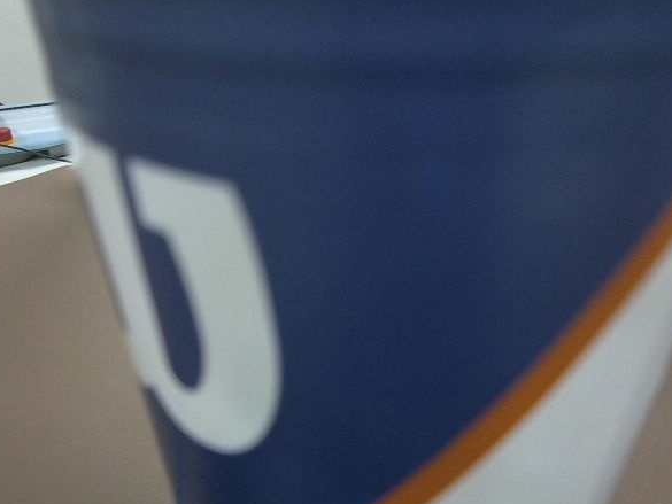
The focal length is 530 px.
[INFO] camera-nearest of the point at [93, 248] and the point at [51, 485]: point at [51, 485]
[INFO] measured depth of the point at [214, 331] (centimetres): 15.8
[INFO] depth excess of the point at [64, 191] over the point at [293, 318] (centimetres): 34.2
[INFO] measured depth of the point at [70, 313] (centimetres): 33.2
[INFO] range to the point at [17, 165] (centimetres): 78.3
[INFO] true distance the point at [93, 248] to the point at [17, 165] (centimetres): 49.5
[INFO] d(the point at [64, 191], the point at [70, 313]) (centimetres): 19.4
